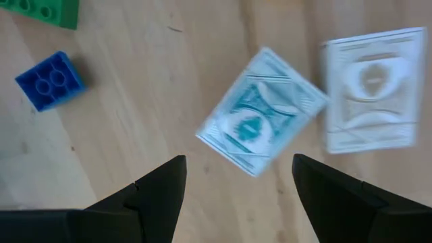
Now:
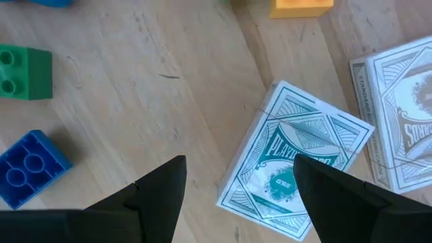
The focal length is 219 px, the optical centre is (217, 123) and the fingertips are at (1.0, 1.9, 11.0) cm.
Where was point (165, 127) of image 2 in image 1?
[164, 71]
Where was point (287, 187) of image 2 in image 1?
[251, 131]
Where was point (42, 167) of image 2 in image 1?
[63, 83]
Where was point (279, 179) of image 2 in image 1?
[246, 124]
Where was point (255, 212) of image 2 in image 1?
[224, 147]
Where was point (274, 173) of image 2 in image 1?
[243, 119]
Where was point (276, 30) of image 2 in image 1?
[266, 7]
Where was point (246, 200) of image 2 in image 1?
[219, 136]
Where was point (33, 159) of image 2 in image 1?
[57, 75]
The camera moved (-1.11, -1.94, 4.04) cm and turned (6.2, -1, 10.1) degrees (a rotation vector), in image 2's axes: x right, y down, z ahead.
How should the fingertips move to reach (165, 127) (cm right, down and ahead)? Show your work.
In image 1: (164, 71)
Lens distortion: small
Without the rotation = (164, 71) rotated by (-6.2, 1, -10.1) degrees = (163, 105)
Disparity in y = 105 - 127 = -22 px
Pixels from centre = 105 - 123 = -18 px
Depth = (focal length * move down - pixels from centre * move ahead) / disparity = (219 * (-1.94) - (-18) * 4.04) / (-22) = (-424.86 - (-72.72)) / (-22) = -352.14 / (-22) = 16.0 cm
Right of the camera = (x - centre x) * depth / focal length = (165 - 217) * 16.0 / 219 = -3.8 cm
Down from the camera = (y - centre y) * depth / focal length = (127 - 123) * 16.0 / 219 = 0.3 cm
From the fingertips = (right, down, depth) - fingertips = (-3.8, 0.3, 16.0) - (1.0, 1.9, 11.0) = (-4.8, -1.6, 5.0) cm
Would closing now pinch that exact spot? no
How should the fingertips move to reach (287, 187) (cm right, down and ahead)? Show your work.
In image 1: (251, 131)
Lens distortion: small
Without the rotation = (251, 131) rotated by (-6.2, 1, -10.1) degrees = (258, 148)
Disparity in y = 148 - 187 = -39 px
Pixels from centre = 148 - 123 = 25 px
Depth = (focal length * move down - pixels from centre * move ahead) / disparity = (219 * (-1.94) - 25 * 4.04) / (-39) = (-424.86 - 101) / (-39) = -525.86 / (-39) = 13.5 cm
Right of the camera = (x - centre x) * depth / focal length = (287 - 217) * 13.5 / 219 = 4.3 cm
Down from the camera = (y - centre y) * depth / focal length = (187 - 123) * 13.5 / 219 = 3.9 cm
From the fingertips = (right, down, depth) - fingertips = (4.3, 3.9, 13.5) - (1.0, 1.9, 11.0) = (3.3, 2.0, 2.5) cm
Would closing now pinch that exact spot? no
